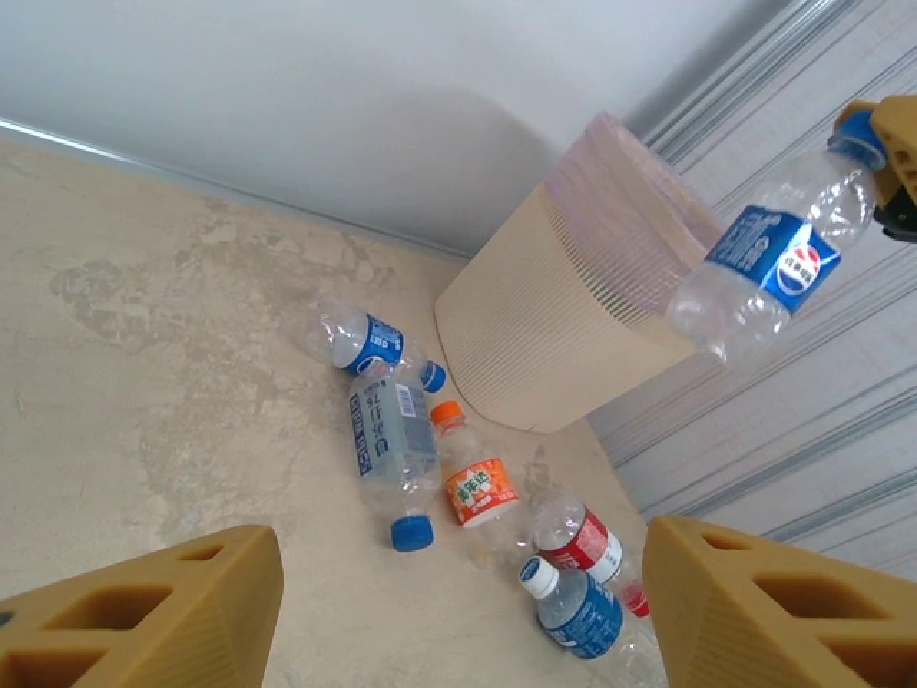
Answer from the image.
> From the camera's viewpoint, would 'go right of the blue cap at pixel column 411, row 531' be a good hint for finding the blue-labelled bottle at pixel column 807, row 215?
Yes.
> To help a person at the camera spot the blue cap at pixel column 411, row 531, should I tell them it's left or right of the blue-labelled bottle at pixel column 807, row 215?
Left.
